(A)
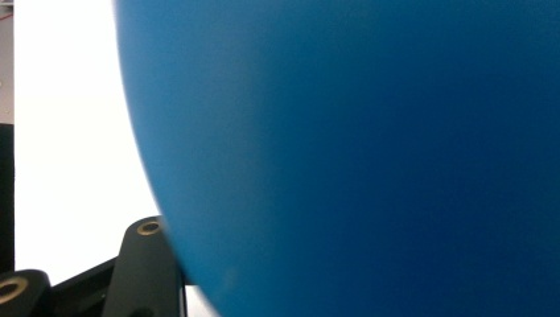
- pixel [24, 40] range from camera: 31.9 cm
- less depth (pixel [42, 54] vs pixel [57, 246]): pixel [57, 246]
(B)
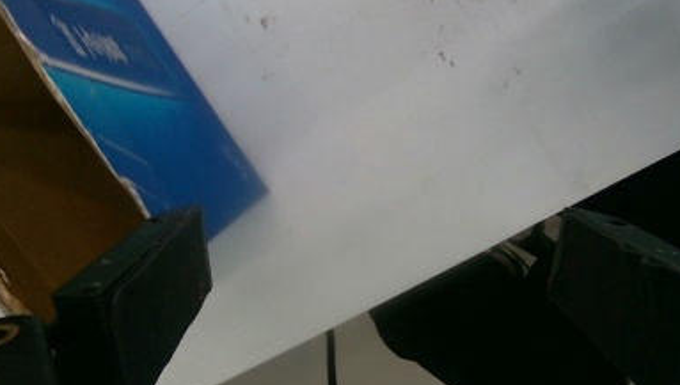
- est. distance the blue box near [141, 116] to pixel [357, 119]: 16.5 cm
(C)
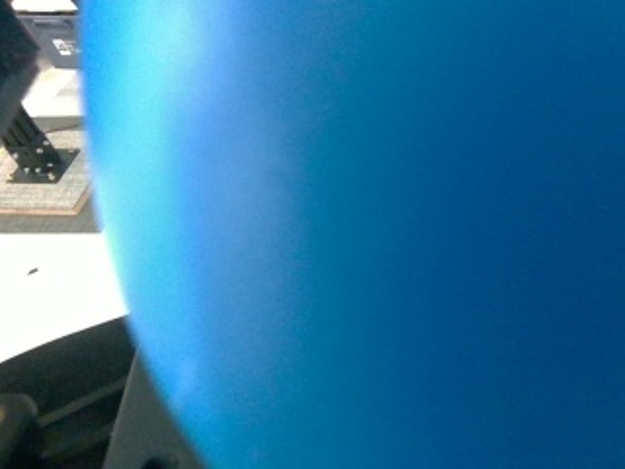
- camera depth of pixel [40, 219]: 143.2 cm
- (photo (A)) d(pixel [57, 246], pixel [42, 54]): 23.9 cm
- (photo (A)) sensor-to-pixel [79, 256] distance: 16.6 cm
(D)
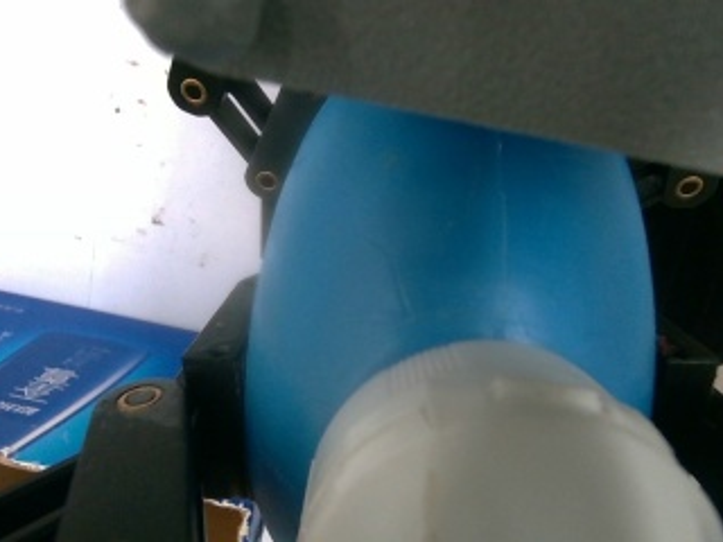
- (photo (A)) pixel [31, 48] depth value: 30.9 cm
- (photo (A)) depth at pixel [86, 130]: 23.2 cm
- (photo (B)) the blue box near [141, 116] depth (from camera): 21.5 cm
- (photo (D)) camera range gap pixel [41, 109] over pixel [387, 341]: 26.4 cm
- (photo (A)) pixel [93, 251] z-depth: 16.8 cm
